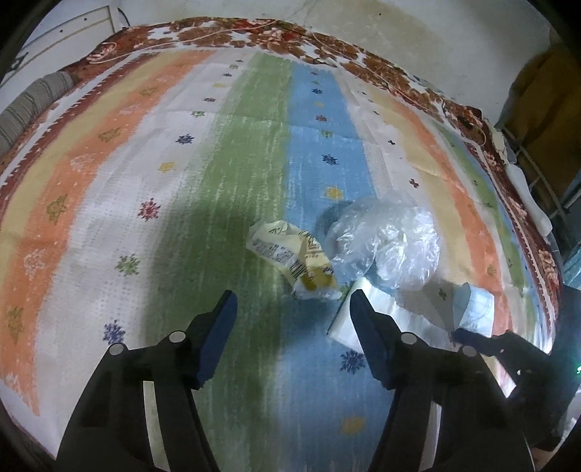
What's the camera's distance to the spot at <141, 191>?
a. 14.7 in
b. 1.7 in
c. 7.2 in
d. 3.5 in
c
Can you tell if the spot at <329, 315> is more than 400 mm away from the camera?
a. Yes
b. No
b
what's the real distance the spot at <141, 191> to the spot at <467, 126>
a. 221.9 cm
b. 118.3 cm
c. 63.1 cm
b
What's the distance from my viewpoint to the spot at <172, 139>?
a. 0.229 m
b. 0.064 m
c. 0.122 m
a
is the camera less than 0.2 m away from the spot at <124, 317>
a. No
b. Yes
b
